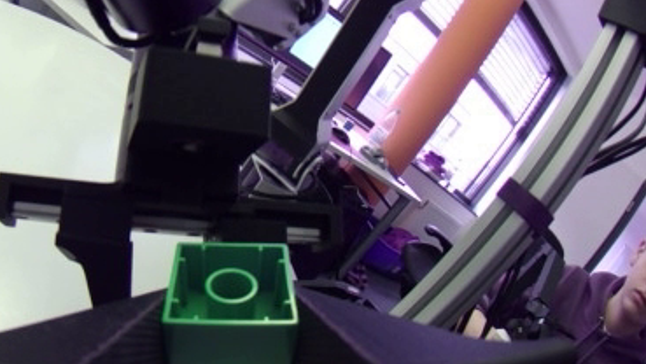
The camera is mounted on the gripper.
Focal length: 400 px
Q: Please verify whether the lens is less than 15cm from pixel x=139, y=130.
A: Yes.
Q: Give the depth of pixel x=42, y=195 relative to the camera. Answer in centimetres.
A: 13.5cm.
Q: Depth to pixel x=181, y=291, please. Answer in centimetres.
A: 10.1cm.
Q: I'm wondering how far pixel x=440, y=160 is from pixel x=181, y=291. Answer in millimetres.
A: 3379mm.
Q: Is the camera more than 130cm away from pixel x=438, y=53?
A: Yes.
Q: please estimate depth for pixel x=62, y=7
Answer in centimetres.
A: 89.8cm.
